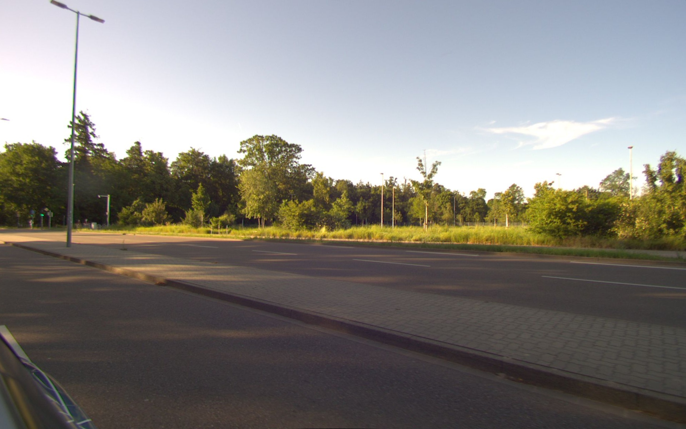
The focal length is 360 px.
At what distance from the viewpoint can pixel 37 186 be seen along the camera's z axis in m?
74.1

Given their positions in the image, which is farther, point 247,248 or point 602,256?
point 247,248

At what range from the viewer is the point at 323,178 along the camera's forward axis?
3370 cm

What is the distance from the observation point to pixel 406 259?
38.8 ft

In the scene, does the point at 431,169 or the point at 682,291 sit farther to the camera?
the point at 431,169

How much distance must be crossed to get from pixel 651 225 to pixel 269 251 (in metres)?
18.1

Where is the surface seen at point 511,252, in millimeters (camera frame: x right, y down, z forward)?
(6407, 1413, 13121)

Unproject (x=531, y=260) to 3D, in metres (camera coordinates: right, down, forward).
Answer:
(6.12, 1.44, 11.25)

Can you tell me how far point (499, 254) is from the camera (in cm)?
1301

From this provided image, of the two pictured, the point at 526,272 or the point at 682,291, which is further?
the point at 526,272

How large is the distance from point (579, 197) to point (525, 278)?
536 inches

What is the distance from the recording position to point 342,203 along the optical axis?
56131 millimetres

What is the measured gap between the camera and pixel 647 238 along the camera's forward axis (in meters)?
16.9

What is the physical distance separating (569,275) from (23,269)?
15.4 metres

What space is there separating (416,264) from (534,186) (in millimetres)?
33896

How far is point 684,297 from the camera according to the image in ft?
19.7

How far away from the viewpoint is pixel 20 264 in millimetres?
12481

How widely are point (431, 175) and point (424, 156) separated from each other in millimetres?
1606

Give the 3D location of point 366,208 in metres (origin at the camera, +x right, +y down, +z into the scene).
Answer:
(5.88, -1.03, 72.35)

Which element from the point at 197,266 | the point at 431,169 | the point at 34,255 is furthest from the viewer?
the point at 431,169

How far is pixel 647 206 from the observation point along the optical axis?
17.4m

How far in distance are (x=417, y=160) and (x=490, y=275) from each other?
18385 mm

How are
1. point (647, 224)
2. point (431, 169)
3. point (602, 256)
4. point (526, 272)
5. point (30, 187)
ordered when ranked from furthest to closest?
point (30, 187) > point (431, 169) > point (647, 224) > point (602, 256) > point (526, 272)
